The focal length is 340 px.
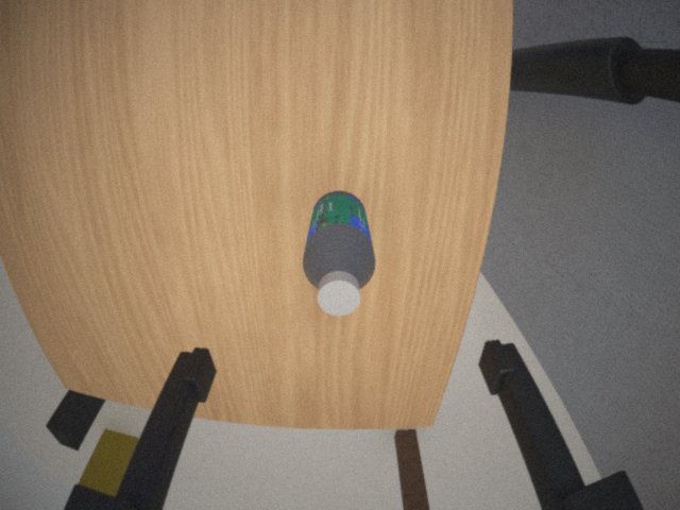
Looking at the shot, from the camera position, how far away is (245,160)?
34.9 cm

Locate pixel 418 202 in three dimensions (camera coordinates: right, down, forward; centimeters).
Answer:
(8.8, -5.9, 37.2)

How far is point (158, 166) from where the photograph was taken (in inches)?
13.72

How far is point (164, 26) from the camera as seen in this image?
0.900 feet

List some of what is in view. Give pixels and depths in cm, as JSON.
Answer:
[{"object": "bottle", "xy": [339, 252], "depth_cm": 25.3}]

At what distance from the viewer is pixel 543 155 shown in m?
0.72

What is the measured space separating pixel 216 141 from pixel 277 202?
0.321 ft

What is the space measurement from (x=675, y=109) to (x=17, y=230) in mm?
1068

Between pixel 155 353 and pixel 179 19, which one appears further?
pixel 155 353

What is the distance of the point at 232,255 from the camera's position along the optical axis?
0.40 metres

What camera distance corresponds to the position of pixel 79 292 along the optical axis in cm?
43.2

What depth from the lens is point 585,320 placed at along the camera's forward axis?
1.827 feet

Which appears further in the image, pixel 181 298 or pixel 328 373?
pixel 328 373

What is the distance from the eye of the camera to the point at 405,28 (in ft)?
0.93

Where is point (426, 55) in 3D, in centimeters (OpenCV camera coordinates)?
(8.9, -20.4, 29.8)

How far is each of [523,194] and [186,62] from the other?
0.86 m

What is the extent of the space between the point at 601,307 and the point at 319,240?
58.7cm

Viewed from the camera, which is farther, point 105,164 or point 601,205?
point 601,205
